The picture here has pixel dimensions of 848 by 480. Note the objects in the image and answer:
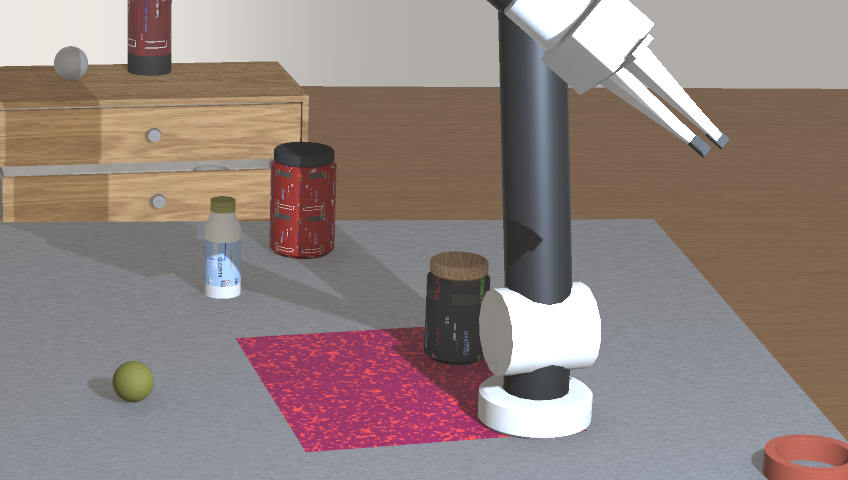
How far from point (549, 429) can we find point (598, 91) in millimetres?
4872

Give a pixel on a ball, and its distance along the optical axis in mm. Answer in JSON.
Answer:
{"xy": [133, 381], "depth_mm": 2249}

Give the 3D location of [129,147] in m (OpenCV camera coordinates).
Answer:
(-0.567, -0.178, 4.195)

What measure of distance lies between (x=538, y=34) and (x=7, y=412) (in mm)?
746

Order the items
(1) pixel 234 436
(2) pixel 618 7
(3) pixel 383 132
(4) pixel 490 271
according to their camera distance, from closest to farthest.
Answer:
(2) pixel 618 7
(1) pixel 234 436
(4) pixel 490 271
(3) pixel 383 132

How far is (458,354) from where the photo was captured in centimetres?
240.8

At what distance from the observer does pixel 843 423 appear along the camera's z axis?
4292mm

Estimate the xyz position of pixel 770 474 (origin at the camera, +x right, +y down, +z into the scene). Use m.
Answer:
(0.340, 0.230, 2.136)

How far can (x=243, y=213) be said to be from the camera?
4.228 m

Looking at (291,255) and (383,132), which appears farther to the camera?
(383,132)

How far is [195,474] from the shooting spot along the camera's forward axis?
209.8 centimetres

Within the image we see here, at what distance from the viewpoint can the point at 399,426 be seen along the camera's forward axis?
223.7cm

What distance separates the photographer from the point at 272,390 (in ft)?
7.614

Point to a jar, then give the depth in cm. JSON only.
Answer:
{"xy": [455, 307], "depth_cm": 239.2}

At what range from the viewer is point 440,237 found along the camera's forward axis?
2884mm

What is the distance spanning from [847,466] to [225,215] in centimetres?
83.6

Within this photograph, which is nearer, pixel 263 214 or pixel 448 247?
pixel 448 247

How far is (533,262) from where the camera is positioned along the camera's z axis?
2.198m

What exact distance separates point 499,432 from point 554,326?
0.126m
